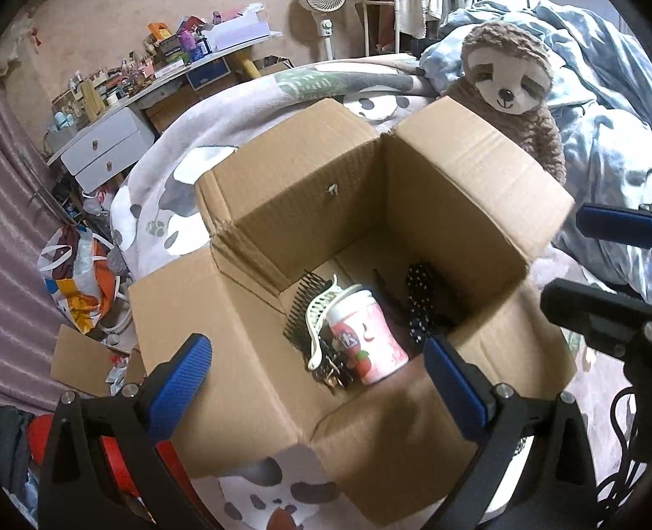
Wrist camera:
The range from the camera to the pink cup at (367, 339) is 231mm.
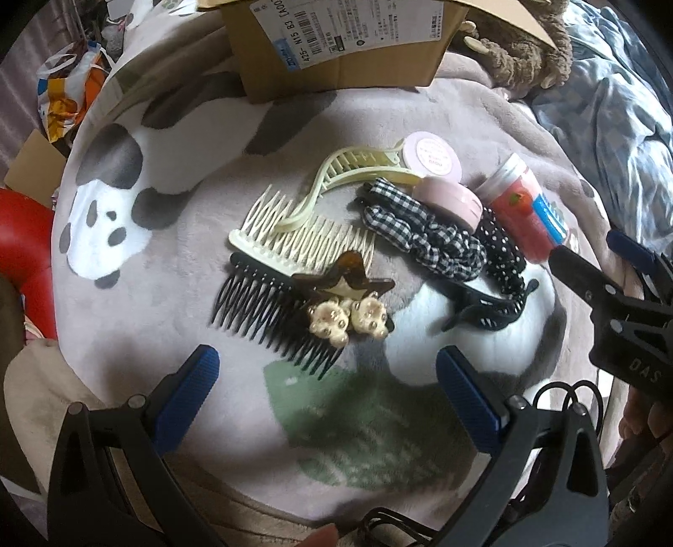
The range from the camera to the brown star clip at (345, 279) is 134mm.
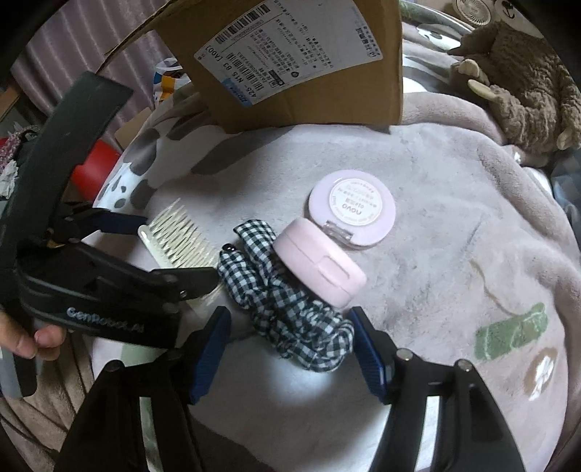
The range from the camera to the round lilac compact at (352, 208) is 138mm.
